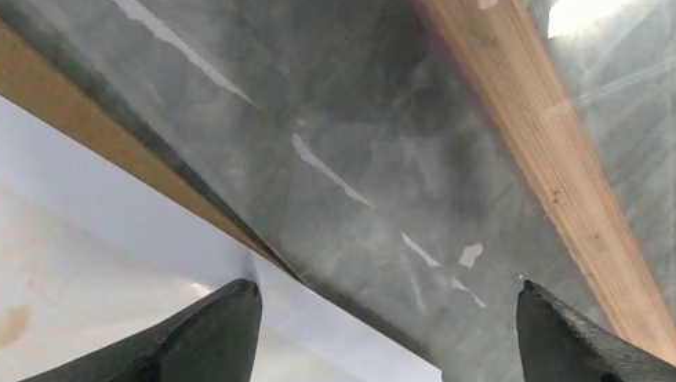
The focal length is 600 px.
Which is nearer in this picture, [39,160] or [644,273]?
[39,160]

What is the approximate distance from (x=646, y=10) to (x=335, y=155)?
0.083 metres

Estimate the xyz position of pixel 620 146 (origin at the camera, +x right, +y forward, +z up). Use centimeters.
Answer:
(7.8, 15.7, 1.2)

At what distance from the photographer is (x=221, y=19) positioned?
126mm

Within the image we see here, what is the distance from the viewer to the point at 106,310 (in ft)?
0.500

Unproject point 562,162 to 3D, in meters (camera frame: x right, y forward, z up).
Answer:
(0.051, 0.131, 0.007)

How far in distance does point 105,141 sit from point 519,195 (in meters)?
0.103

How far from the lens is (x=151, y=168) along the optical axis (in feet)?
0.450

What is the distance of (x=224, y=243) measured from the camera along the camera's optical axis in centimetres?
14.8

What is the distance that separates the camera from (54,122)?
0.421 feet

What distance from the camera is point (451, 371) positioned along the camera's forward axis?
19.0 cm

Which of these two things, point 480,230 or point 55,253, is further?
point 480,230

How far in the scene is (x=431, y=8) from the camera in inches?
4.37

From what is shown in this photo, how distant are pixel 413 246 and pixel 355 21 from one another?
0.207 ft

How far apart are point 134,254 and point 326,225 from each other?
0.150 feet

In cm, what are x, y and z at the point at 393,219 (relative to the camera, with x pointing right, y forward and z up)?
(1.5, 15.7, -0.8)

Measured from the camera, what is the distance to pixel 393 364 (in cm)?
17.7

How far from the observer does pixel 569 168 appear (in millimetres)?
133

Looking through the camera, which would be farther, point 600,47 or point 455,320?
point 455,320

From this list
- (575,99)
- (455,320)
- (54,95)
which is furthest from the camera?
(455,320)

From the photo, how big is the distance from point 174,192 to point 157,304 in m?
0.032

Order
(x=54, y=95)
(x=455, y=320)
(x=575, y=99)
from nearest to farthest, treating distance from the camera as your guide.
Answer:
1. (x=54, y=95)
2. (x=575, y=99)
3. (x=455, y=320)
